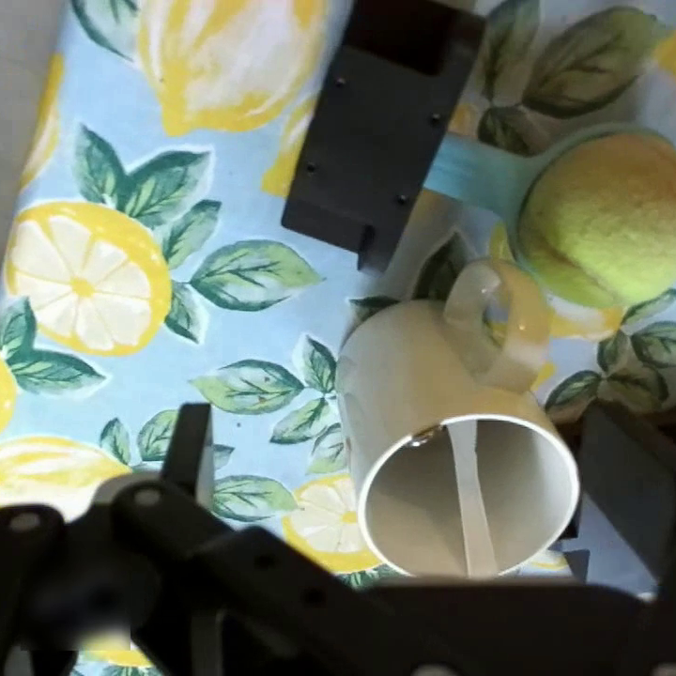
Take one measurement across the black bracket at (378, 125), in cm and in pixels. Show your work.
Real size ≈ 4.6 cm
Edge pixels: (318, 101), (436, 149)
Apparent size = √((436 - 318)² + (149 - 101)²) = 127 px
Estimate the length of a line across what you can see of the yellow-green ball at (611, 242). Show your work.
Real size ≈ 6.3 cm
Edge pixels: (611, 135), (611, 306)
Apparent size = 306 - 135 = 171 px
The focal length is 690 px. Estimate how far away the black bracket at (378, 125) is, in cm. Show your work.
Distance = focal length · real size / apparent size = 690 · 4.6 / 127 = 25.0 cm
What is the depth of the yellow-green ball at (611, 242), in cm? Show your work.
Distance = focal length · real size / apparent size = 690 · 6.3 / 171 = 25.4 cm
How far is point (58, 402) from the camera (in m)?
0.360
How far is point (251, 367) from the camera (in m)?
0.349
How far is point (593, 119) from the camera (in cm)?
29.2
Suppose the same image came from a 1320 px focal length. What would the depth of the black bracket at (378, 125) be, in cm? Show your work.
Distance = focal length · real size / apparent size = 1320 · 4.6 / 127 = 47.8 cm
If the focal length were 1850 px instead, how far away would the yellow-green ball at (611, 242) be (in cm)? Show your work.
Distance = focal length · real size / apparent size = 1850 · 6.3 / 171 = 68.2 cm
